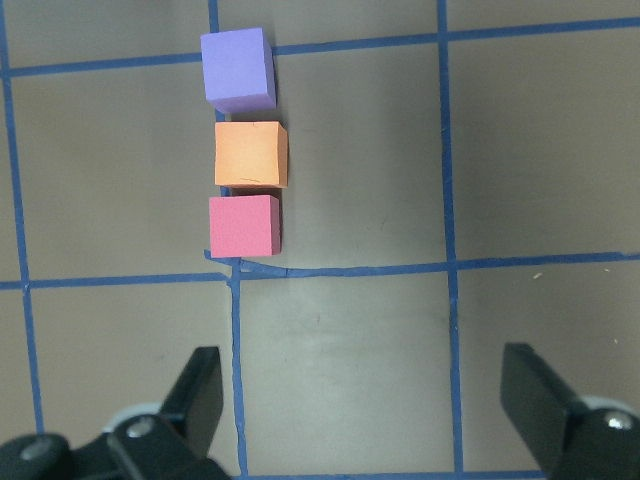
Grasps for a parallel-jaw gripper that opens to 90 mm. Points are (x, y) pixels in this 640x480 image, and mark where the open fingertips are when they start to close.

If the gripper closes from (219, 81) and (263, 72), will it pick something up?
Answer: No

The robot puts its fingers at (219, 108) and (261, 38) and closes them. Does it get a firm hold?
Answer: No

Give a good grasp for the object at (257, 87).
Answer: [[200, 78], [280, 68]]

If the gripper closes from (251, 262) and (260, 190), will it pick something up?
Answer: Yes

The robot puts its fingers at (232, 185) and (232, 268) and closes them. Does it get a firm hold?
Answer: Yes

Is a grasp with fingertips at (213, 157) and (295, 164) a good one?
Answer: Yes

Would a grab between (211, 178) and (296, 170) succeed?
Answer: Yes

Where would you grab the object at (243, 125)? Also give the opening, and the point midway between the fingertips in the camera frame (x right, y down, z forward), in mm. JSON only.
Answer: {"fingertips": [[212, 157], [295, 157]], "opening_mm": 87, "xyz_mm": [-71, -87, 479]}

